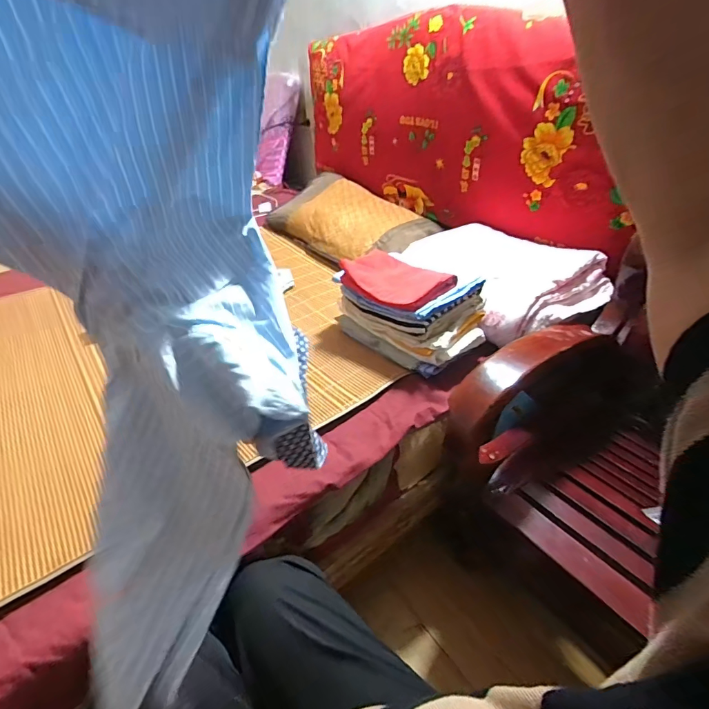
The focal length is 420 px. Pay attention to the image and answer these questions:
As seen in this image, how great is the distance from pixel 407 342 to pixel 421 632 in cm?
58.8

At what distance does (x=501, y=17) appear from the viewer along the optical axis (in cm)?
100.5

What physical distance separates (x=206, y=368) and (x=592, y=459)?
0.779m

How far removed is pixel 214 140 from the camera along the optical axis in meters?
0.339

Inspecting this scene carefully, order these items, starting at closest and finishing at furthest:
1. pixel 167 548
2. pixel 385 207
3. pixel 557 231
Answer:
pixel 167 548 < pixel 557 231 < pixel 385 207

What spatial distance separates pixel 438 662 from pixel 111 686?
2.332ft

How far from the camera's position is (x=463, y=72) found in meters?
1.110

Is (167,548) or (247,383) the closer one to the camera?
(247,383)

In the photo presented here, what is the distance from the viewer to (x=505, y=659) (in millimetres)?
785

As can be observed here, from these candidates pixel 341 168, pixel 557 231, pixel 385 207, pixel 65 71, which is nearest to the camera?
pixel 65 71

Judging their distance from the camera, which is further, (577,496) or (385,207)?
(385,207)

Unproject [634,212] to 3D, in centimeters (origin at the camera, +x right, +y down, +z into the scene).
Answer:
(17.2, -8.7, 25.6)

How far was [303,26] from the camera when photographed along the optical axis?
1.559 meters

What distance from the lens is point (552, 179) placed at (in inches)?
39.60

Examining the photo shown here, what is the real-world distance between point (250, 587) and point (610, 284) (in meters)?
0.912

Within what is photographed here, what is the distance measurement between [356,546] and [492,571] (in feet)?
1.163

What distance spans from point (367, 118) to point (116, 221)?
1306 mm

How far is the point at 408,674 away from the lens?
51.4 cm

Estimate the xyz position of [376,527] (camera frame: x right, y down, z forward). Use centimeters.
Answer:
(4.1, 32.4, 78.1)

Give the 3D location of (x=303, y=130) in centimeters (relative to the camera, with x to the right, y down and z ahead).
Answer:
(-22.9, -101.1, 188.5)

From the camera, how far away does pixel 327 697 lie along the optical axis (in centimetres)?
47.4

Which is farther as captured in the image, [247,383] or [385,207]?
[385,207]

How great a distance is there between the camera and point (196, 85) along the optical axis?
0.991ft
